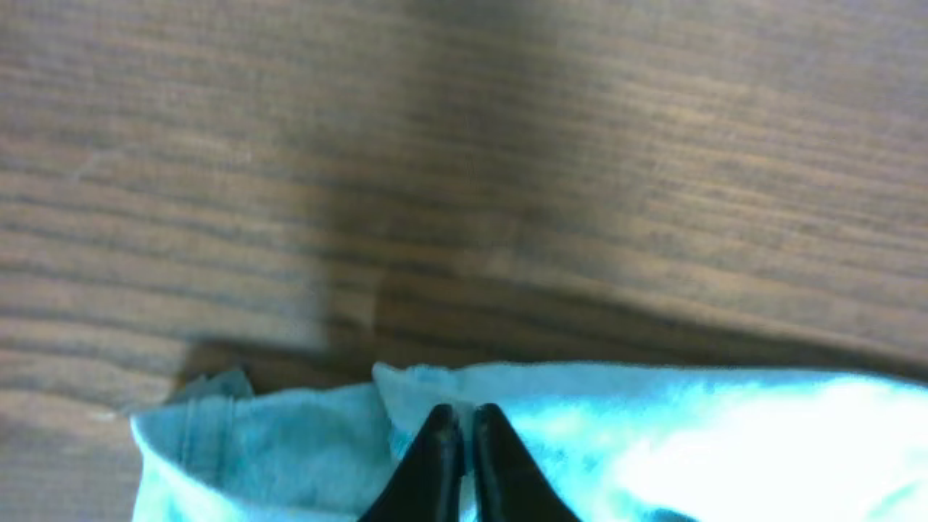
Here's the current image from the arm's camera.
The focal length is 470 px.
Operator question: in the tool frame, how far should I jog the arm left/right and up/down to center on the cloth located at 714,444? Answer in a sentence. To center the cloth located at 714,444 on the tool axis, the gripper moves 8.0 cm right and 4.6 cm down.
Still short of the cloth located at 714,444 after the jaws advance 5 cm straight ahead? no
